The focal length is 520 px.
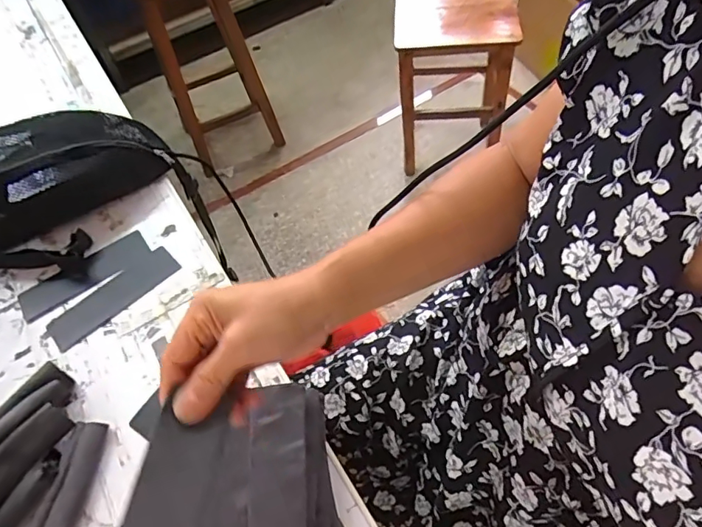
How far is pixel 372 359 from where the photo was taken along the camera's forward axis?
1.931ft

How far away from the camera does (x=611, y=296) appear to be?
0.256 meters

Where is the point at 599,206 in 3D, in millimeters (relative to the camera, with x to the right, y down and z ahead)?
(131, -30, 265)

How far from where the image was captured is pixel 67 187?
0.652m

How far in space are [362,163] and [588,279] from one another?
149.7 cm

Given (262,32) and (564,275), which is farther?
(262,32)

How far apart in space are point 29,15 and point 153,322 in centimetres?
70.4

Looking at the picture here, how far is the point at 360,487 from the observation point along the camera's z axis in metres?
0.622

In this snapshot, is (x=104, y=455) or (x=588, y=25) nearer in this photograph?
(x=588, y=25)

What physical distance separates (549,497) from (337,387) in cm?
27.2

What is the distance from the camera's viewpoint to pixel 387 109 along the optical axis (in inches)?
74.96

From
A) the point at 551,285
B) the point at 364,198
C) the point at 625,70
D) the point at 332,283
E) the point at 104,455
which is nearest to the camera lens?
the point at 625,70

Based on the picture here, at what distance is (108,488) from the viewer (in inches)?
18.83

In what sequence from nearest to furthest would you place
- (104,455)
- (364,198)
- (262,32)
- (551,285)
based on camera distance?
1. (551,285)
2. (104,455)
3. (364,198)
4. (262,32)

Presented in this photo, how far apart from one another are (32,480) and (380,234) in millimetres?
375

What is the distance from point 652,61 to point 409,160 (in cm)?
142.6

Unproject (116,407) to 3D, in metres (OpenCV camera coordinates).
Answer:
(-0.230, 0.141, 0.520)

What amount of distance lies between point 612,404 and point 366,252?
18.4cm

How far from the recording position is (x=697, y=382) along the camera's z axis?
21.9 centimetres

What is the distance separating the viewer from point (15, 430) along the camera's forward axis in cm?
47.6

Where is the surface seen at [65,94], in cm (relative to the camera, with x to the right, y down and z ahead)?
(-42.6, -25.2, 79.3)

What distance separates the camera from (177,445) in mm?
329

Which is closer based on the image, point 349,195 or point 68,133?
point 68,133
